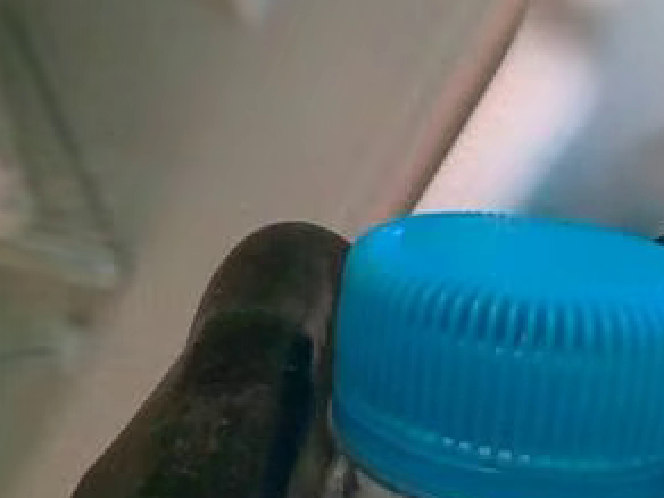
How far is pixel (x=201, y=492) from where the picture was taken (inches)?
2.4
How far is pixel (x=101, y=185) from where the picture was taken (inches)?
11.2
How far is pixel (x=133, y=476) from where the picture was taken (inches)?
2.5
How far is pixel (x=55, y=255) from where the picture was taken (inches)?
10.9
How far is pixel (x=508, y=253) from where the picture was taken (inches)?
2.9
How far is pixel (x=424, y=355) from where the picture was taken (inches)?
2.6
